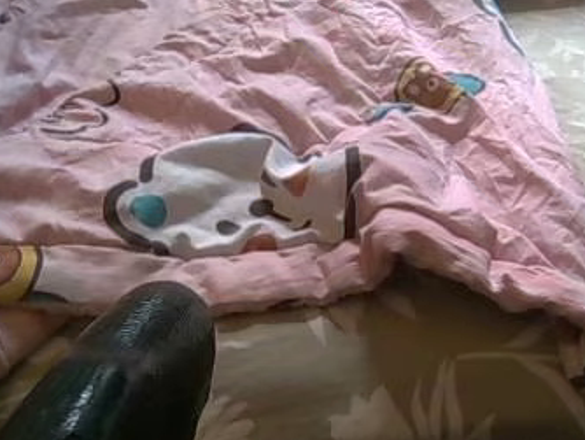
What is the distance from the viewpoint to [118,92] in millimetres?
648

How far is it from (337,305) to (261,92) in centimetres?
23.0

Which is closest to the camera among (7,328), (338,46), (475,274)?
(475,274)

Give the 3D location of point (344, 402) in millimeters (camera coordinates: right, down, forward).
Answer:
(33, 119, 453)

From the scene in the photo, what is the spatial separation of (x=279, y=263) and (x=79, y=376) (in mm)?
431

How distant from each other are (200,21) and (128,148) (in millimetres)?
201

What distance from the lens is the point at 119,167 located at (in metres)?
0.559

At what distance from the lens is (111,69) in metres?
0.732

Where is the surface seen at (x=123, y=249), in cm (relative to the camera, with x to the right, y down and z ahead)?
(-11.6, 2.2, 51.2)

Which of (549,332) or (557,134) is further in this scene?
(557,134)

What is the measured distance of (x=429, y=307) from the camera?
470 mm

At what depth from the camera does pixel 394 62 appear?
2.119ft

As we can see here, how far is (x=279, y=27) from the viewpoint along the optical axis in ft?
2.299

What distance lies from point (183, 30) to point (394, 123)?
0.269 metres

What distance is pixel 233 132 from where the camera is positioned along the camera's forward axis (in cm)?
60.7

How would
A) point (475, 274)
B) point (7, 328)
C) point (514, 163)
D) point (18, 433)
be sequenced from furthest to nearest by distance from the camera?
point (514, 163) > point (7, 328) > point (475, 274) > point (18, 433)

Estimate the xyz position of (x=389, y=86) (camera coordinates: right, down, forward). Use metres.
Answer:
(0.087, -0.117, 0.635)

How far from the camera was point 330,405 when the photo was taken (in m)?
0.454

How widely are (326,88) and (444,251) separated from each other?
25.4 centimetres

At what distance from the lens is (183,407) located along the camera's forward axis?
0.291 ft

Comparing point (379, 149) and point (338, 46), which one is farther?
point (338, 46)

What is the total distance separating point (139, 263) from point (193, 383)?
1.390ft

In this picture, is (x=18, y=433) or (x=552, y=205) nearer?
(x=18, y=433)
